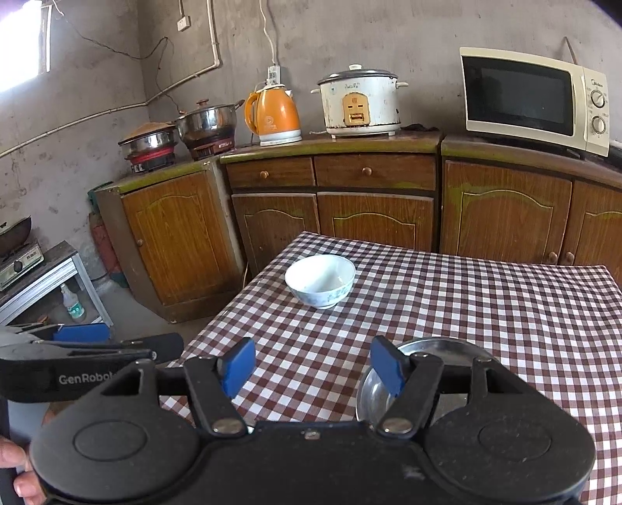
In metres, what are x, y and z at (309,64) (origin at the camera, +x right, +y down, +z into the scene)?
(-0.016, -0.962, 1.087)

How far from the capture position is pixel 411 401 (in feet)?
0.216

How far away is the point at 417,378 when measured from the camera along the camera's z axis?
78 millimetres

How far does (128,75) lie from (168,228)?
152.4 centimetres

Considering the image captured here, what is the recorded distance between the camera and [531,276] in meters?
0.517

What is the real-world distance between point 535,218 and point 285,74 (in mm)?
1229

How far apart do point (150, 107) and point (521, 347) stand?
2.403m

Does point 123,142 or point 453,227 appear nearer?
point 453,227

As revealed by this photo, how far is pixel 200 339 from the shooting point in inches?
19.12

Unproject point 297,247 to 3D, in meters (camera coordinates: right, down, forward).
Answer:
(-0.040, -0.063, 0.746)

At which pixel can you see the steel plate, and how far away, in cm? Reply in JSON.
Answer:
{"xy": [374, 397], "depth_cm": 34.7}

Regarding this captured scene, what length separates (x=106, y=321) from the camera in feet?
3.710

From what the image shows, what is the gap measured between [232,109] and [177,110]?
0.780 m

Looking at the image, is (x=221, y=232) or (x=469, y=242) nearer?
(x=469, y=242)

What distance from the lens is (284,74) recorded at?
1162 mm

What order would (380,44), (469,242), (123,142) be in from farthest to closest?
(123,142)
(380,44)
(469,242)

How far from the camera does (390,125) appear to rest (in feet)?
2.700

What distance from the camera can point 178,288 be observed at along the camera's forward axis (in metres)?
1.175
